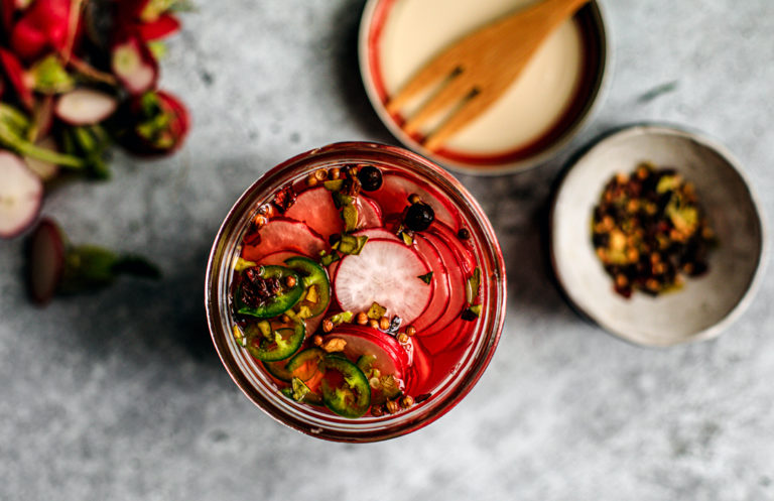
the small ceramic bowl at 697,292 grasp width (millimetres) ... 85
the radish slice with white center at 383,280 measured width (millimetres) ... 28
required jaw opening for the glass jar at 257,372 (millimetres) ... 87
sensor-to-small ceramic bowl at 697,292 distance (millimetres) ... 303
